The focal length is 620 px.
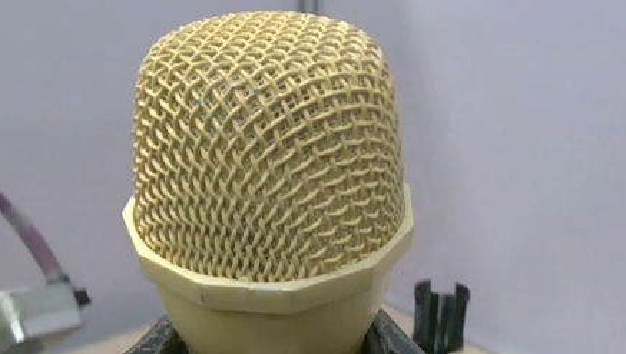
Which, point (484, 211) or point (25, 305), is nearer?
point (25, 305)

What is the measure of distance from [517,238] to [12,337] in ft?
2.013

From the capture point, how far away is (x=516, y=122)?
73.4 cm

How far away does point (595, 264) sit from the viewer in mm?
676

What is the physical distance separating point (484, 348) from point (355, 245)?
74.2 cm

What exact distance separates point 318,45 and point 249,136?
0.061 ft

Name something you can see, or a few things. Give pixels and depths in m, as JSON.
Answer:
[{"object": "cream microphone", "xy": [265, 214], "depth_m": 0.091}]

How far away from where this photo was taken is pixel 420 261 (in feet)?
2.875

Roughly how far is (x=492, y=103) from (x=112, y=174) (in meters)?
0.488

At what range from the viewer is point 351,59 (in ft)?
0.316

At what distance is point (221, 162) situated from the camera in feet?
0.295

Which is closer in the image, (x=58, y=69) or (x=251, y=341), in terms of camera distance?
(x=251, y=341)

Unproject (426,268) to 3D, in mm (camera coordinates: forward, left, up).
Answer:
(868, -159, -130)

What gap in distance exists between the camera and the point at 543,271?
2.384 ft

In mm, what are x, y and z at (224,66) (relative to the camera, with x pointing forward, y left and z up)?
(92, 13, 16)

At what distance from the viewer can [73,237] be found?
0.793 metres

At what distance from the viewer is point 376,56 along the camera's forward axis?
0.101m

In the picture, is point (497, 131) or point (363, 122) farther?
point (497, 131)
